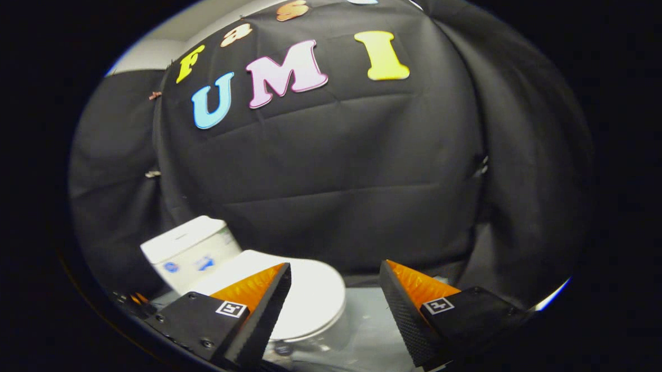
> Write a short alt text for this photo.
Wide-angle view past two gripper fingers toward a white toilet and a black curtain with colourful letters.
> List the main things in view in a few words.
toilet, black cloth, colourful letters, gripper fingers
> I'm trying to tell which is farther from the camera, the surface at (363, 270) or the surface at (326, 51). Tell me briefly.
The more distant is the surface at (363, 270).
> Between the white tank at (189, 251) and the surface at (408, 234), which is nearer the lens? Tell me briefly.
The white tank at (189, 251) is closer.
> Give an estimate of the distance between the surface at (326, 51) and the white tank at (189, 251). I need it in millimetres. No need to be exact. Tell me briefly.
That's roughly 1000 millimeters.
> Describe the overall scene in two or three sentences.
A fisheye view shows a white toilet in front of a dark cloth backdrop. Colourful letters are fixed to the cloth, some of them spelling UMI. Two gripper fingers with orange parts reach in from the bottom of the view.
